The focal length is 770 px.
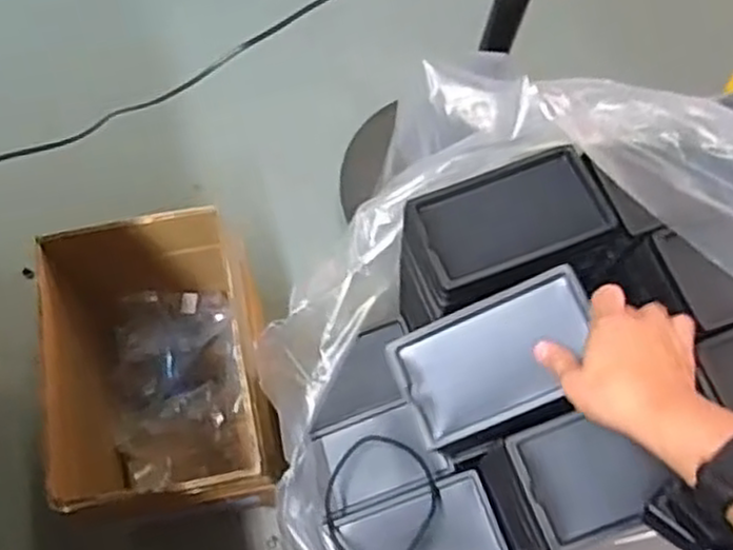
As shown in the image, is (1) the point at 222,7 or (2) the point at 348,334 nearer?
(2) the point at 348,334

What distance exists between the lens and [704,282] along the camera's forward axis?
631 millimetres

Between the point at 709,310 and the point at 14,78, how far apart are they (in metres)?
1.416

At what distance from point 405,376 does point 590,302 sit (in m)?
0.154

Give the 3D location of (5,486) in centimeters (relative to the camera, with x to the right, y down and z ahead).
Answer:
(-50.0, 29.3, 104.8)

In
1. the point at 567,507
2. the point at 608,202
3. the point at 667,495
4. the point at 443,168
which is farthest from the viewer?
the point at 443,168

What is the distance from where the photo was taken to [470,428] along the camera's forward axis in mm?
618

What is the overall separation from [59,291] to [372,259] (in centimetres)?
40.7

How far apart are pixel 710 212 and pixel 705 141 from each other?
0.250ft

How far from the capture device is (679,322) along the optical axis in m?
0.579

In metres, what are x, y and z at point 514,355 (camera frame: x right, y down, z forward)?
(0.117, 0.064, 0.621)

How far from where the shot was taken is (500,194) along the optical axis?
2.262 feet

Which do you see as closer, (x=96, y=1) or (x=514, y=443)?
(x=514, y=443)

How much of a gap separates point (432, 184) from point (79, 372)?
1.608 ft

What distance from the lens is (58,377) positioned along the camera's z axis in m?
0.844

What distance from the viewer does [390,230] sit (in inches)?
29.23

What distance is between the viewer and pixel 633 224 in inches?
26.43

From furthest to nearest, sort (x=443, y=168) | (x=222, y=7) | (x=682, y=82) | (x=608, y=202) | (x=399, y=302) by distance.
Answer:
(x=682, y=82)
(x=222, y=7)
(x=399, y=302)
(x=443, y=168)
(x=608, y=202)

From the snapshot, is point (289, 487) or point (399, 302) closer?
point (289, 487)

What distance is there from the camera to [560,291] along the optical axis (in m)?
0.612

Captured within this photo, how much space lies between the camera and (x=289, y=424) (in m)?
0.805

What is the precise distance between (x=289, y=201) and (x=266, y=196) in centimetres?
3.8

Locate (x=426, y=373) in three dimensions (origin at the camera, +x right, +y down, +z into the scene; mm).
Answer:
(48, 80, 634)
